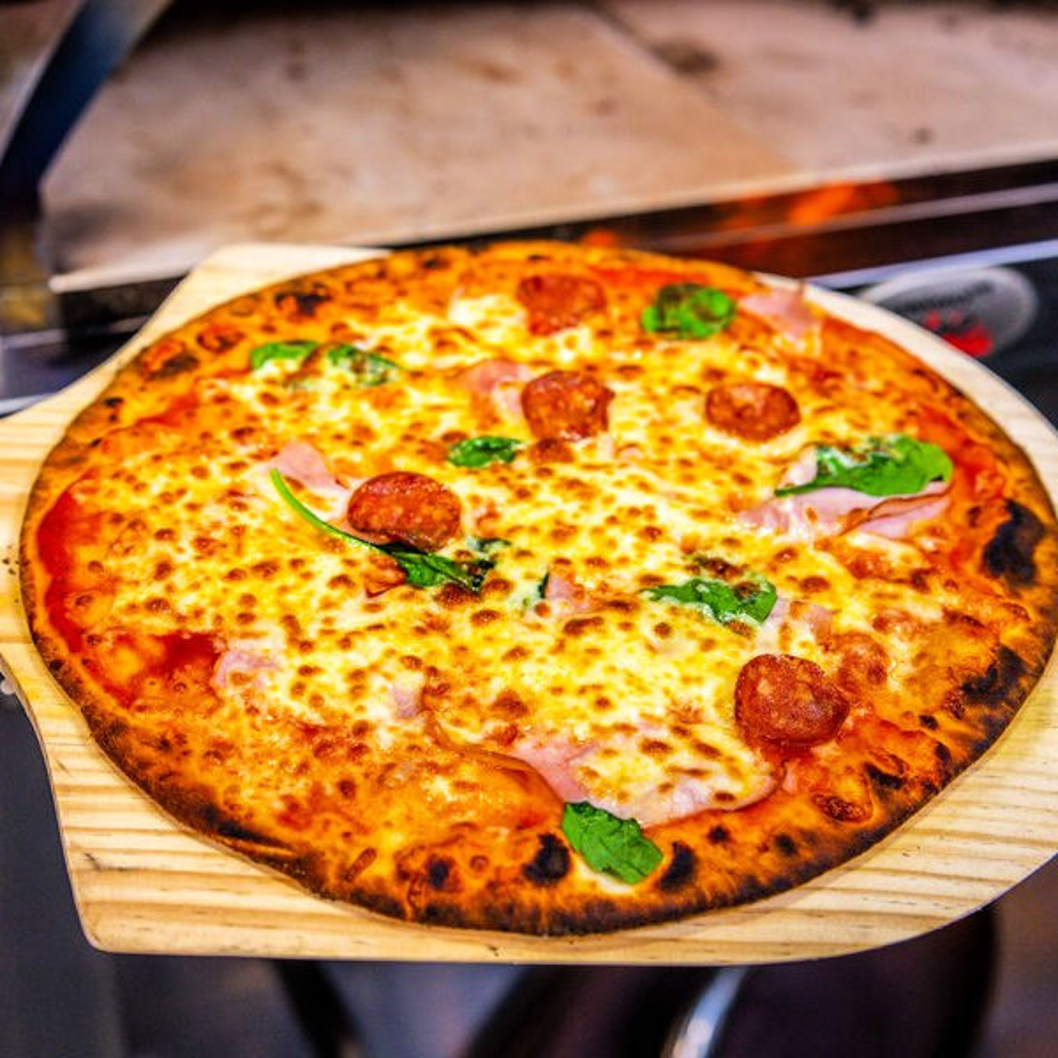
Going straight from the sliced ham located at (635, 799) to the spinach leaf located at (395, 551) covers 11.6 cm.
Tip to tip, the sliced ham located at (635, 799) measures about 7.3 cm.
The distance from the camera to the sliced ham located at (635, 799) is 53.0 cm.
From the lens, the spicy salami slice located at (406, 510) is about 59.6 cm away.
